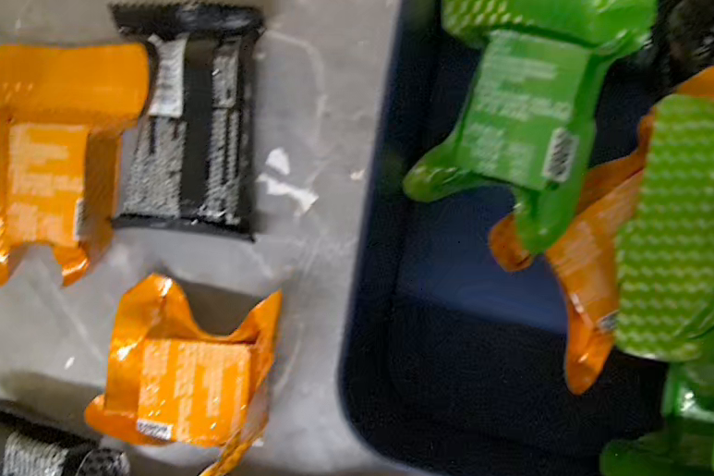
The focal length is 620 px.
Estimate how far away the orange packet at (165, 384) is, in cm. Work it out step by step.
Real size ~ 6.0 cm
Endpoints: (106, 376), (267, 400)
Size in the image = sqrt((267 - 106)**2 + (400 - 376)**2) = 163 px
Depth = focal length * real size / size in the image = 620 * 6.0 / 163 = 22.8 cm
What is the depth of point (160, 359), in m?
0.220
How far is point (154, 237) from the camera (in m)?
0.240
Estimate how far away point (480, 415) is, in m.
0.214
